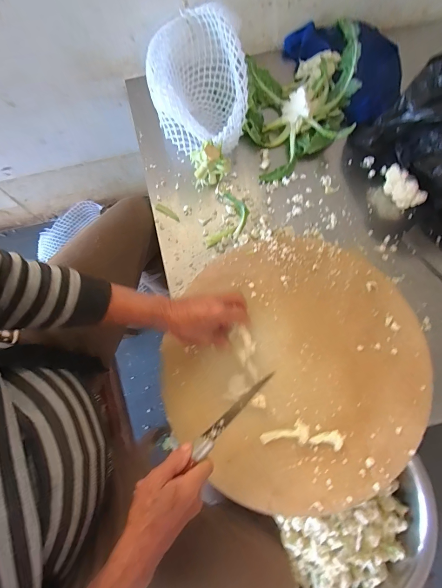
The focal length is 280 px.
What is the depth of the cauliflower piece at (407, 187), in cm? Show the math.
Edge pixels: (387, 168), (420, 205)
Actual size ≈ 8.9 cm
Size in the image = √((420 − 387)² + (205 − 168)²) = 50 px
Depth = focal length × actual size ÷ size in the image = 280 × 8.9 ÷ 50 = 49.8 cm
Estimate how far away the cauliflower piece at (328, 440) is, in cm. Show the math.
Edge pixels: (310, 437), (343, 446)
Actual size ≈ 5.0 cm
Size in the image = √((343 − 310)² + (446 − 437)²) = 34 px
Depth = focal length × actual size ÷ size in the image = 280 × 5.0 ÷ 34 = 41.2 cm
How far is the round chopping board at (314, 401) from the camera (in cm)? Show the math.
Edge pixels: (292, 234), (292, 516)
Actual size ≈ 44.3 cm
Size in the image = 516 − 234 = 282 px
Depth = focal length × actual size ÷ size in the image = 280 × 44.3 ÷ 282 = 44.0 cm
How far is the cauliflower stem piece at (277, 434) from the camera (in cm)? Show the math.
Edge pixels: (259, 437), (309, 436)
Actual size ≈ 7.5 cm
Size in the image = √((309 − 259)² + (437 − 436)²) = 50 px
Depth = focal length × actual size ÷ size in the image = 280 × 7.5 ÷ 50 = 42.0 cm
